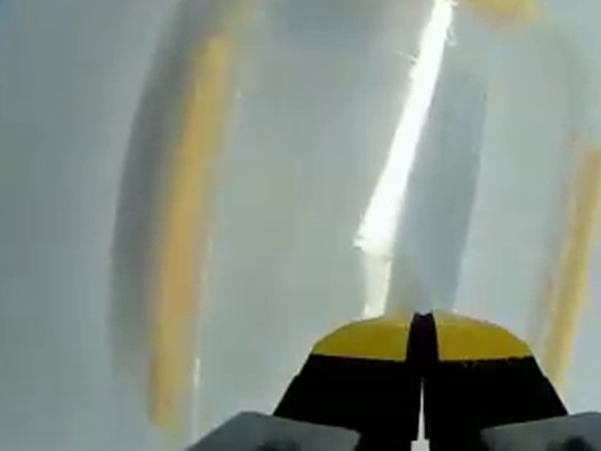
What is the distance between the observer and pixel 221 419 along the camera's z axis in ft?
0.687

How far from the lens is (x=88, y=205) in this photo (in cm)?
18.5

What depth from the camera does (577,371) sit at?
246 mm

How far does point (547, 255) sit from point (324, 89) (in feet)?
0.534

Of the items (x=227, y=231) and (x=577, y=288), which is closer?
(x=227, y=231)

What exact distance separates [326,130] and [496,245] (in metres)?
0.113

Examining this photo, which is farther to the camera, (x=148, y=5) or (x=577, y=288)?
(x=577, y=288)

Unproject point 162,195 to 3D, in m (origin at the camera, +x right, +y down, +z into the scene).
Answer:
(-0.064, -0.011, 0.190)

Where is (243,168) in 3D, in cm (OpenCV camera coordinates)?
(-2.6, -2.5, 19.3)

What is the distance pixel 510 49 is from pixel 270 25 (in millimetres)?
135

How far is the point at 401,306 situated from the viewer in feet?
0.704

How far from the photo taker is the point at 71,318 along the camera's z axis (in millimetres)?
191

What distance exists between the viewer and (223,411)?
0.686ft

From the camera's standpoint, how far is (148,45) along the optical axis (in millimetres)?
178

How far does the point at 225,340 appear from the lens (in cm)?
20.4

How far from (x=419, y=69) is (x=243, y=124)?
0.092 m

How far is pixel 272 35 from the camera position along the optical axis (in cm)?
18.5

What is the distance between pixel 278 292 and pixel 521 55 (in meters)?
0.185

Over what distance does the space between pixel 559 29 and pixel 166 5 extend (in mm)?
228

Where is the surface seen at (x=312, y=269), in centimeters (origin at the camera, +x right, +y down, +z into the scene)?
(0.5, 2.1, 20.5)

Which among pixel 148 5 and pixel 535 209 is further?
pixel 535 209
